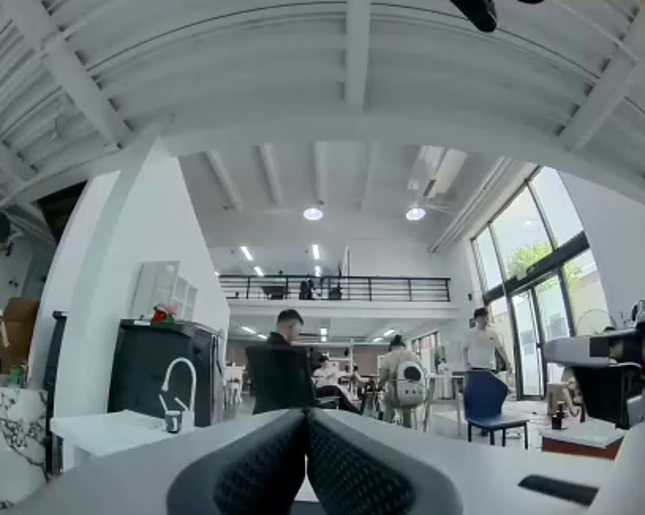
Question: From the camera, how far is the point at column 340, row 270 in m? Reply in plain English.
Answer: The point at column 340, row 270 is at a depth of 7.75 meters.

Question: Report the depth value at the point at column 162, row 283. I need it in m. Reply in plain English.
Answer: Measured from the camera, the point at column 162, row 283 is 2.39 meters away.

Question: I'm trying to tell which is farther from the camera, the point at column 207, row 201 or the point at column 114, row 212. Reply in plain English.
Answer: Between the point at column 207, row 201 and the point at column 114, row 212, the object deeper in the scene is the point at column 207, row 201.

